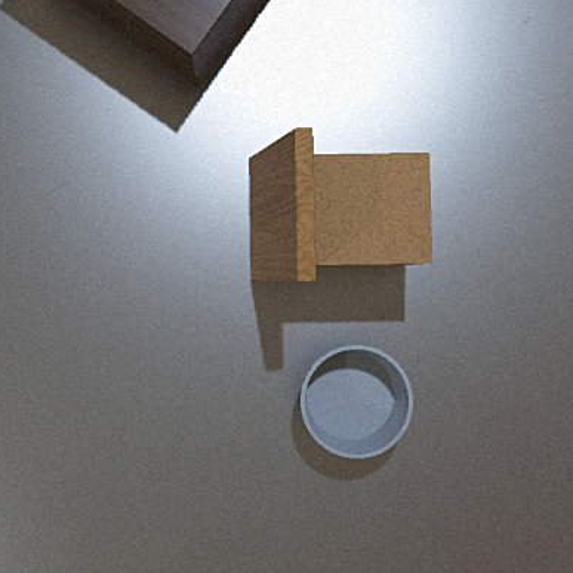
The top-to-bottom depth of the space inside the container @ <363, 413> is 0.02 m.
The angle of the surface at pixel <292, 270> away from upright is 13 degrees.
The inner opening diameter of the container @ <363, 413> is 0.05 m.
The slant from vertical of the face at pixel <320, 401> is 90 degrees.
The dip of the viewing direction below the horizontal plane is 86 degrees.
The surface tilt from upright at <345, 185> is 90 degrees.
